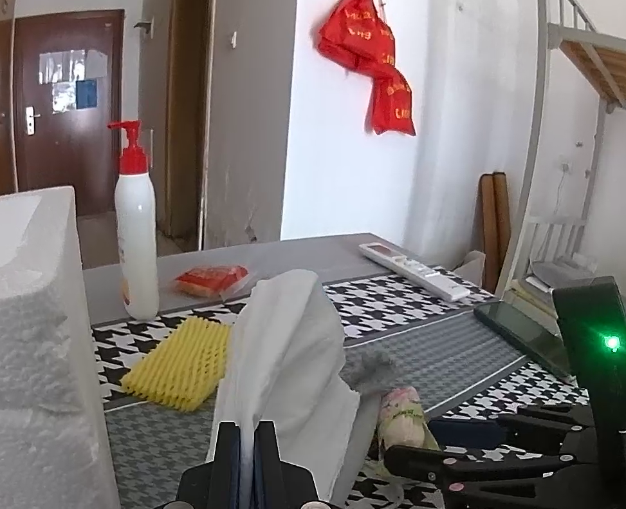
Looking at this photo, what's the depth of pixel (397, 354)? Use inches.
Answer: 14.9 in
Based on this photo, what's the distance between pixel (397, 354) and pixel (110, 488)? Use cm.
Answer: 30.0 cm
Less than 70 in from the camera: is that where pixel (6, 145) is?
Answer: no
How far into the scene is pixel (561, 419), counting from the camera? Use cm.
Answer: 19.9 cm
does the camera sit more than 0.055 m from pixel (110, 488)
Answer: yes
